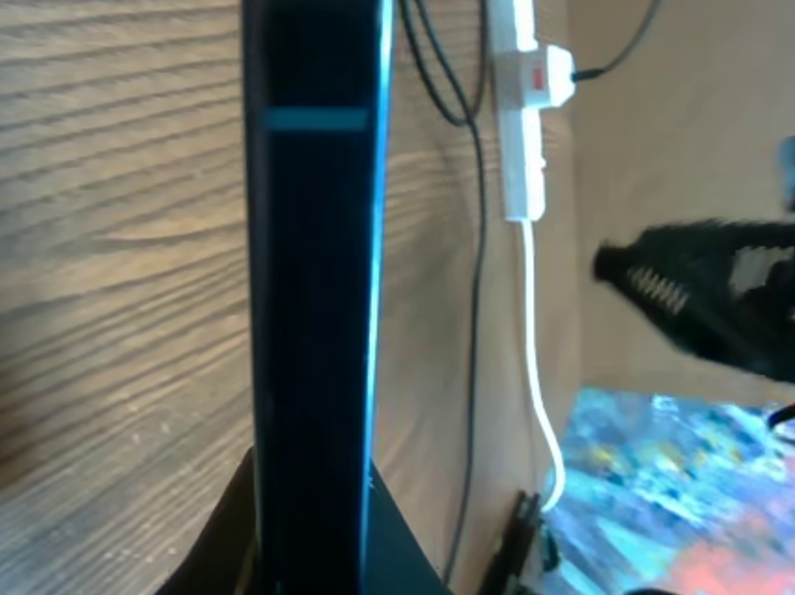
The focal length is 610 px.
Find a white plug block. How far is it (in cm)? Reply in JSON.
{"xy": [534, 68], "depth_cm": 50.6}
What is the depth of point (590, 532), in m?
1.05
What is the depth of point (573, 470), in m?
1.04
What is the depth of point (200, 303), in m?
0.21
